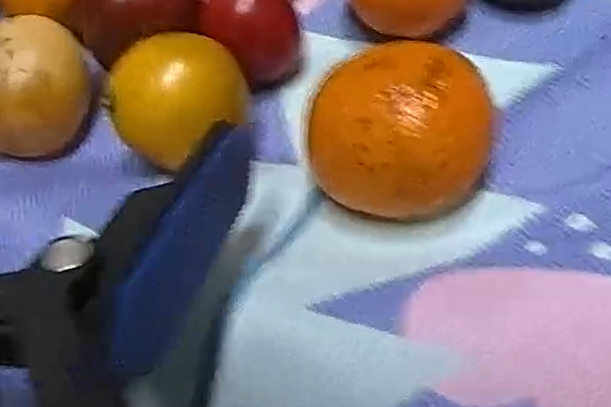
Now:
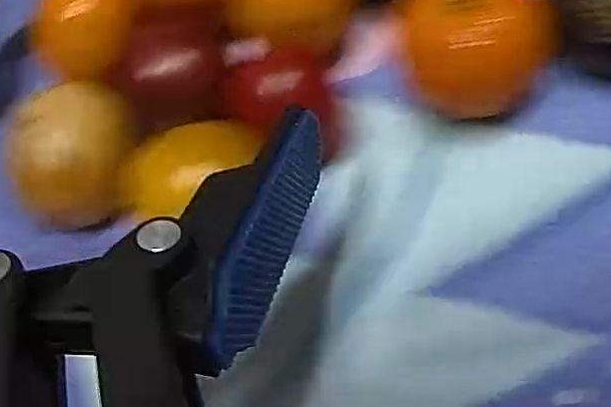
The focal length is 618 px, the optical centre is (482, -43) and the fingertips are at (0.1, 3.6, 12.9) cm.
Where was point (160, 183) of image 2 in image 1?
[145, 82]
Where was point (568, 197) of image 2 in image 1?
[503, 100]
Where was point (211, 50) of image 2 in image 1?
out of view
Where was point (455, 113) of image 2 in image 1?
[397, 35]
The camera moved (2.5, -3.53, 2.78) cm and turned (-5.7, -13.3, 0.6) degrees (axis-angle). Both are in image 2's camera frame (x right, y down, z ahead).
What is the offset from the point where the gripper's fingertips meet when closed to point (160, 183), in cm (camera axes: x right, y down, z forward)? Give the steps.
Same point in image 1: (145, 82)
Lens distortion: too large to triangulate
Depth: about 11.9 cm
Right of the camera: about -7.3 cm
Down from the camera: about 5.1 cm
From the fingertips = (right, down, depth) - fingertips = (-7.3, 5.1, 11.9) - (0.1, 3.6, 12.9) = (-7.4, 1.5, -1.0) cm
Between the fingers? no
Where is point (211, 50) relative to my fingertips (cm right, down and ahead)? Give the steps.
Same point in image 1: out of view, so can't triangulate
Depth: about 15.2 cm
Right of the camera: about -7.2 cm
Down from the camera: about 2.5 cm
From the fingertips = (right, down, depth) - fingertips = (-7.2, 2.5, 15.2) - (0.1, 3.6, 12.9) = (-7.3, -1.1, 2.3) cm
Between the fingers? no
